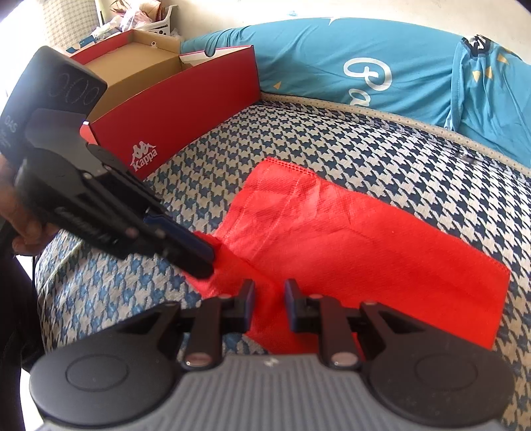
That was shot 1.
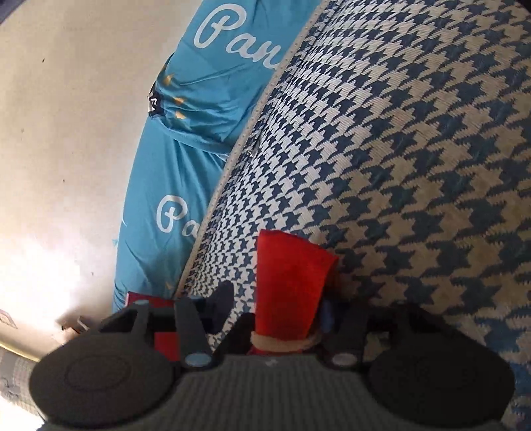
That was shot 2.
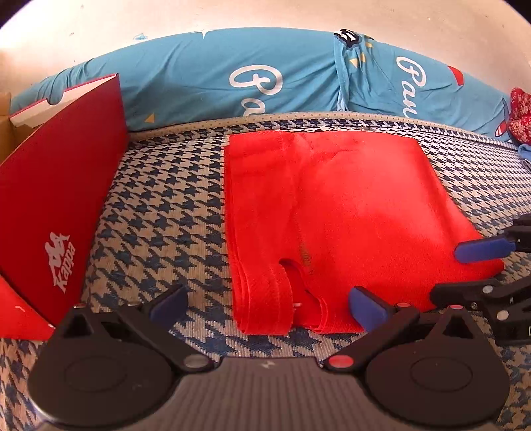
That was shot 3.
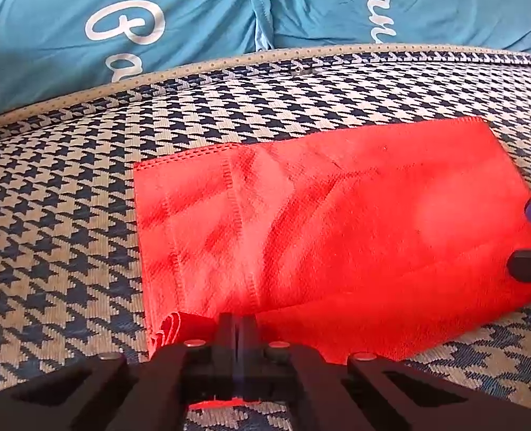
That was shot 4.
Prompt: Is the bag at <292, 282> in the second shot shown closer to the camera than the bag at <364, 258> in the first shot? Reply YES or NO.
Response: YES

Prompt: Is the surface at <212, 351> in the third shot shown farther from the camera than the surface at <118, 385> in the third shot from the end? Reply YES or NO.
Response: YES

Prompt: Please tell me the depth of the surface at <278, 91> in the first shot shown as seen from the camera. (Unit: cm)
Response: 42.3

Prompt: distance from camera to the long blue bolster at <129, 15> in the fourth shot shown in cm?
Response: 35.7

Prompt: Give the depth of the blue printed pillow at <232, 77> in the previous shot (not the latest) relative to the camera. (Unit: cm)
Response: 33.5

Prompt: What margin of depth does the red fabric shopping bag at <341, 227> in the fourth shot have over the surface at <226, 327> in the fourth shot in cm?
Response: 6.1

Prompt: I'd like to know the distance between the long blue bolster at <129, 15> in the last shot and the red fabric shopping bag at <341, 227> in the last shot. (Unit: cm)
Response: 32.4

